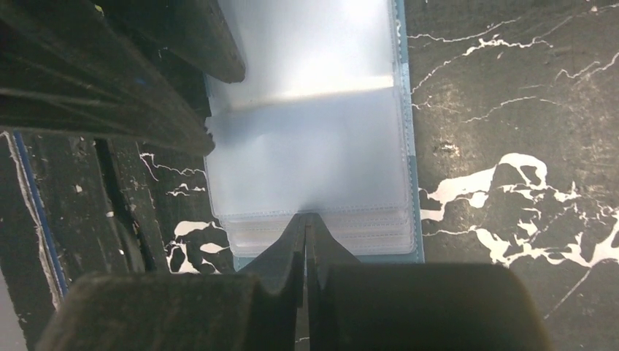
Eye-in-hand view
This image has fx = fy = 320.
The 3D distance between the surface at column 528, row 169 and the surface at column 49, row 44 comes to 0.176 m.
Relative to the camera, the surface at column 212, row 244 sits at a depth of 0.193 m.
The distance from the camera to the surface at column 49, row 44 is 0.071 m.
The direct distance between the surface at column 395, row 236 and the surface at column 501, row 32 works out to 0.102 m.
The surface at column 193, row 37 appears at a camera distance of 0.136 m.
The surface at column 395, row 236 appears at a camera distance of 0.150 m.
